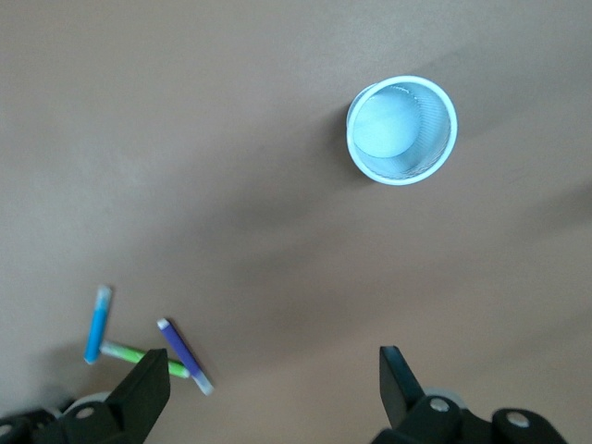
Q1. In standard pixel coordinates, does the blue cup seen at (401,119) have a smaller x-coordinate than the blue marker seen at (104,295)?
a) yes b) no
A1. b) no

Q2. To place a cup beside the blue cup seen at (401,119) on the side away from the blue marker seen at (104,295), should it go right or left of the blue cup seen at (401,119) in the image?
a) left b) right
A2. b) right

